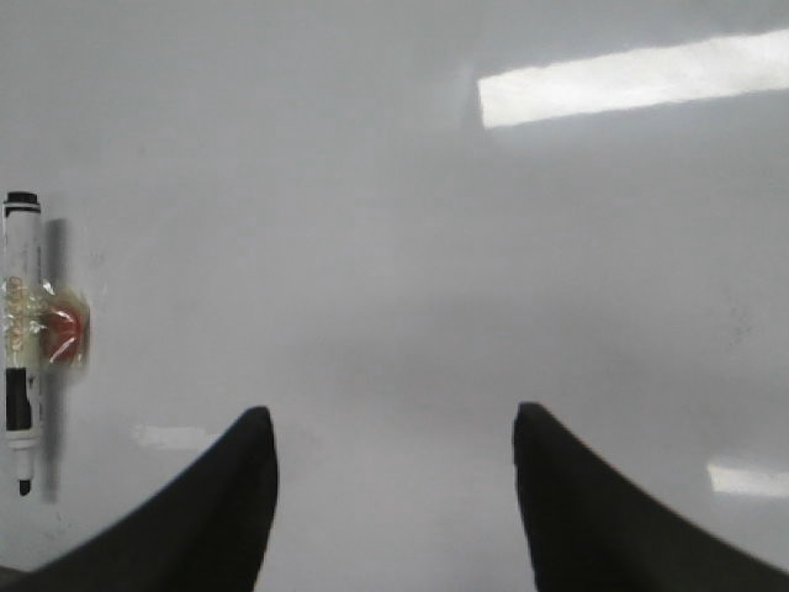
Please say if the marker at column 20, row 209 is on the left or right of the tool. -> From what I can see, left.
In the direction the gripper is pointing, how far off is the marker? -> The marker: 0.196 metres.
